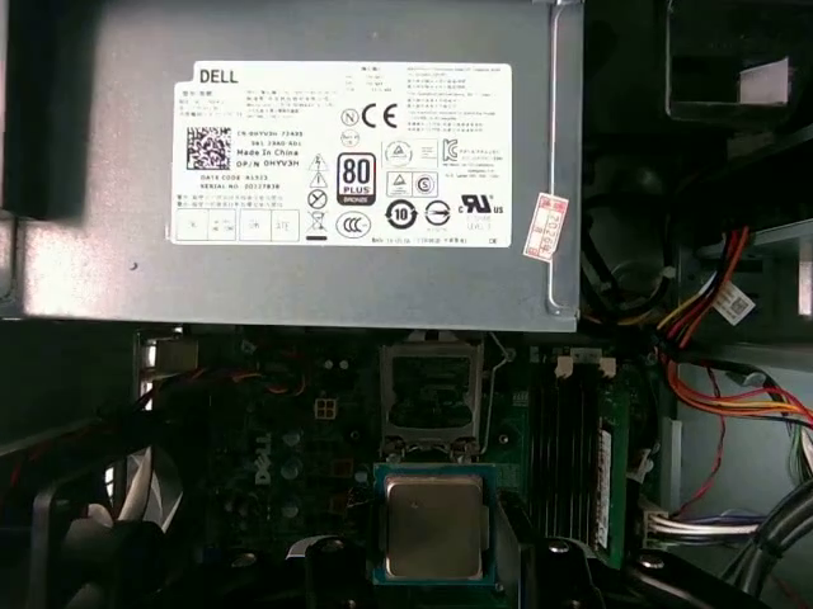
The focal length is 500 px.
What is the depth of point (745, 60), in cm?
12.0
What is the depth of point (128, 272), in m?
0.114
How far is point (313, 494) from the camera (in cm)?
25.4
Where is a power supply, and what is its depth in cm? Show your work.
Position in the image: (344, 166)
Edge pixels: (16, 157), (580, 166)
Size in pixels = sqrt((580 - 16)**2 + (166 - 157)**2) = 564 px
True size ~ 12.5 cm
Distance from the camera = focal length * true size / size in pixels = 500 * 12.5 / 564 = 11.1 cm
